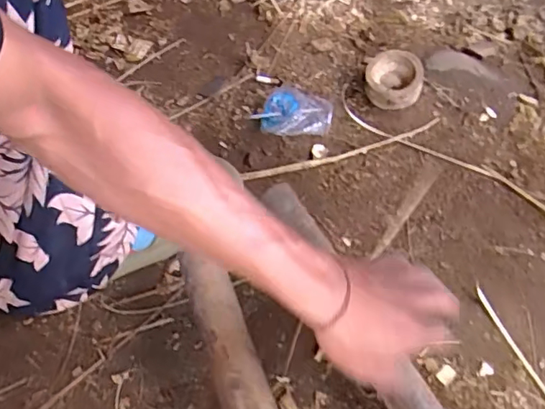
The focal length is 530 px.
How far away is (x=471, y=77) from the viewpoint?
73.8 cm

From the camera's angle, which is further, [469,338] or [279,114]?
[279,114]

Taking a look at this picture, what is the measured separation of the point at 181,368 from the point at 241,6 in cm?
57.2

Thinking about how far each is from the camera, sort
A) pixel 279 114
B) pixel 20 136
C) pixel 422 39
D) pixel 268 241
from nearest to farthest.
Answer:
pixel 20 136 → pixel 268 241 → pixel 279 114 → pixel 422 39

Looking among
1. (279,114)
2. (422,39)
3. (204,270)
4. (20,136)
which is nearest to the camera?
(20,136)

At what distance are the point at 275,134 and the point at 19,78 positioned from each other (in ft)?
1.40

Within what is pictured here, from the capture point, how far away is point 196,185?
1.132 feet

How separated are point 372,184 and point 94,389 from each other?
1.277 ft

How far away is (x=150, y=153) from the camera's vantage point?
32.6cm

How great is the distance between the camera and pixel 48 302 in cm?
53.5

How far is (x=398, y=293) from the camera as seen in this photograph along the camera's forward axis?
422 mm

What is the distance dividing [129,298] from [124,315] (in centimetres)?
1.8

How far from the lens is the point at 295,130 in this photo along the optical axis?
0.70 meters

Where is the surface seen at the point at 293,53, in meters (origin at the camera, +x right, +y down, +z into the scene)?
(0.032, -0.229, 0.785)

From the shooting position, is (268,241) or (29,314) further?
(29,314)

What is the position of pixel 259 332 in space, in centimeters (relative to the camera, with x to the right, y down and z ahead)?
(-1.5, 13.1, 56.7)

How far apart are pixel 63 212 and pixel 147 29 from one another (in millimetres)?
422

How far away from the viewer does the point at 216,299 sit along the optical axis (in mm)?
508

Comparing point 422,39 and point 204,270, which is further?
point 422,39

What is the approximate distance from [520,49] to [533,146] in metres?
0.18

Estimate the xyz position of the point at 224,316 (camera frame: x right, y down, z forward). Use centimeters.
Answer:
(-4.4, 10.1, 49.8)

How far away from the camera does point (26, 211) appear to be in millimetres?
469

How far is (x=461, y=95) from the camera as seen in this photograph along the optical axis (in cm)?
73.2
